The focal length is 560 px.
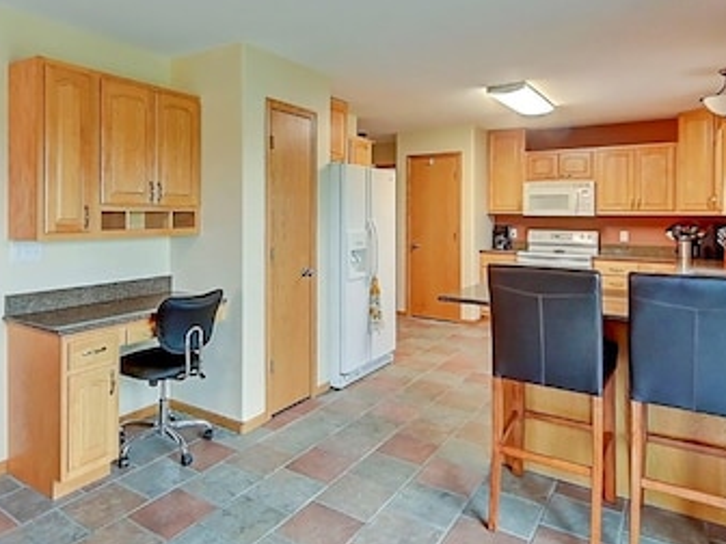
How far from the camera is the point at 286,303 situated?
3887 millimetres

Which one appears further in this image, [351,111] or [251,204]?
[351,111]

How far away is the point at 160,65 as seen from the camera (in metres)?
3.58

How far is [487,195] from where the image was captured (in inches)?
282

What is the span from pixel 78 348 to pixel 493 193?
5571 mm

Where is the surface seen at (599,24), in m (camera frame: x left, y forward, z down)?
(-1.32, 3.28, -1.43)

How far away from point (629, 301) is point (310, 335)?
235 centimetres

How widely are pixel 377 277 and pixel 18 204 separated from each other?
2.86 m

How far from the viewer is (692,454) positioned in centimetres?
280

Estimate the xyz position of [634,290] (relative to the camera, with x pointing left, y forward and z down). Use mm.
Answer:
(-1016, 2312, 56)

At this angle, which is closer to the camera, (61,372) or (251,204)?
(61,372)

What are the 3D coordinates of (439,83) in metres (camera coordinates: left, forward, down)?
(-0.60, 4.59, -1.57)

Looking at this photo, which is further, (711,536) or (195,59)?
(195,59)

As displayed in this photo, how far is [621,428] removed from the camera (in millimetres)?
2910

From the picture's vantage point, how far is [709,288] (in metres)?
2.20

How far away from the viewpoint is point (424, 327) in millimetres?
6843

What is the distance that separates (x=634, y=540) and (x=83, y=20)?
11.7 ft

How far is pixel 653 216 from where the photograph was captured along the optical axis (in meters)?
6.76

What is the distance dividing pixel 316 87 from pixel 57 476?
3037 millimetres

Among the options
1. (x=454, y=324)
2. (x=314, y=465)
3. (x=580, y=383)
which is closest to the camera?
(x=580, y=383)

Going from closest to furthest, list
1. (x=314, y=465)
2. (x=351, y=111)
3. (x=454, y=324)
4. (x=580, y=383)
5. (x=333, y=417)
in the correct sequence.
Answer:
1. (x=580, y=383)
2. (x=314, y=465)
3. (x=333, y=417)
4. (x=351, y=111)
5. (x=454, y=324)

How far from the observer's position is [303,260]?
4066 millimetres

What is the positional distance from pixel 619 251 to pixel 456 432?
163 inches
